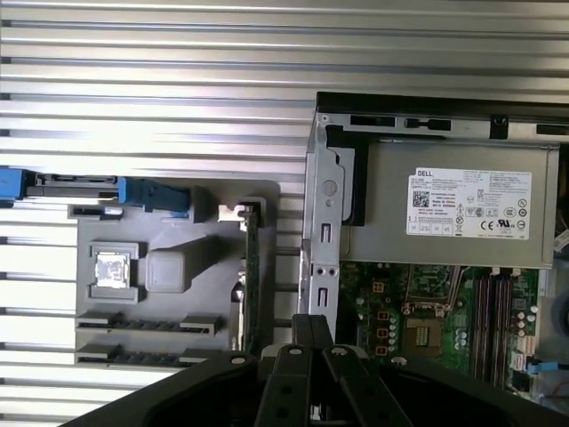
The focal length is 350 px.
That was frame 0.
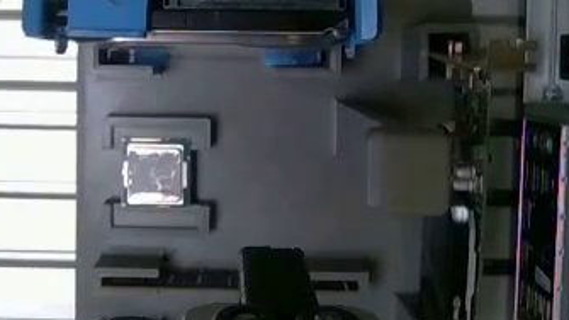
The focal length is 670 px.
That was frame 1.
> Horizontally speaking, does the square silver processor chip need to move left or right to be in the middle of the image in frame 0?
right
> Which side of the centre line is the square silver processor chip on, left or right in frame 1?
left
